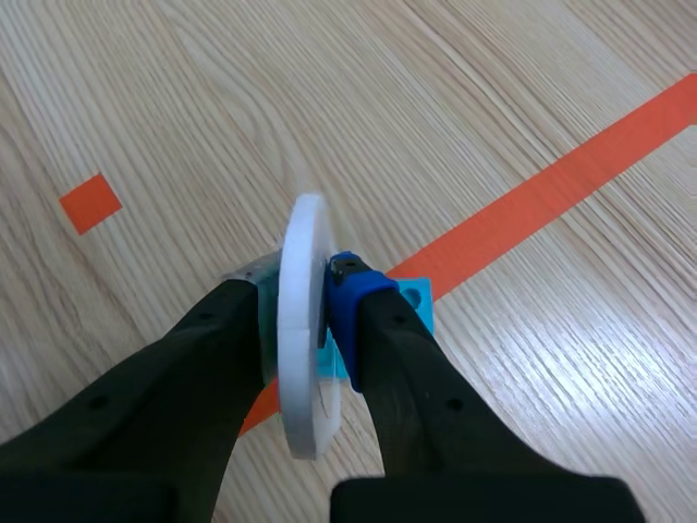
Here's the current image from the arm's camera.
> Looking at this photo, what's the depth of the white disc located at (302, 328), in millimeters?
96 millimeters
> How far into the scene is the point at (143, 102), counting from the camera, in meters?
0.192 meters
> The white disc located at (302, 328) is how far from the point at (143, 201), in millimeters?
119 millimeters
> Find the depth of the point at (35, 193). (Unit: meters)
0.177 meters
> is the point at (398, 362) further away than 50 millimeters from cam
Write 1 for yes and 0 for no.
1
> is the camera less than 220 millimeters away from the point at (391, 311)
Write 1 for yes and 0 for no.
1
